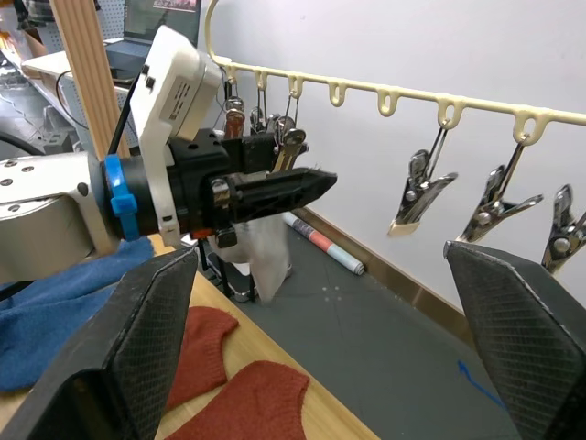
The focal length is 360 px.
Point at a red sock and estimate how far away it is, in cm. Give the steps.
Location: (200, 373)
Edge pixels: (195, 396), (215, 309)
Apparent size = √((215 − 195)² + (396 − 309)²) = 89 px
Physical size ≈ 8.8 cm
Distance = focal length × physical size / apparent size = 360 × 8.8 / 89 = 35.6 cm
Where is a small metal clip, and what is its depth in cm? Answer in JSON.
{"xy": [574, 234], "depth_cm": 15.8}
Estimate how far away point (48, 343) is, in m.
0.33
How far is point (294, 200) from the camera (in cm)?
23.2
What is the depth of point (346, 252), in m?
1.36
